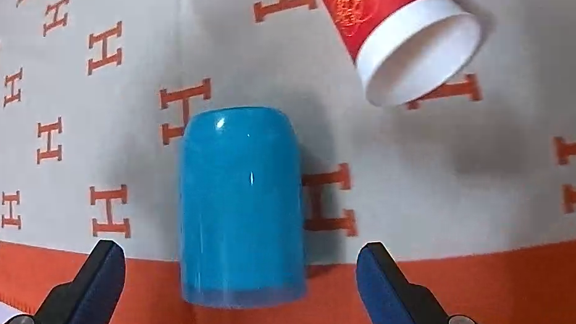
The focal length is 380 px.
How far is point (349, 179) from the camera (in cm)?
22.8
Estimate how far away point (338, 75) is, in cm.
23.9
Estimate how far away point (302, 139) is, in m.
0.25
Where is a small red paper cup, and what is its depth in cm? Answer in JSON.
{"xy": [407, 36], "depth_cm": 15.2}
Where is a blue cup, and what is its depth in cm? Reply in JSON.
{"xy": [239, 170], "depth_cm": 19.9}
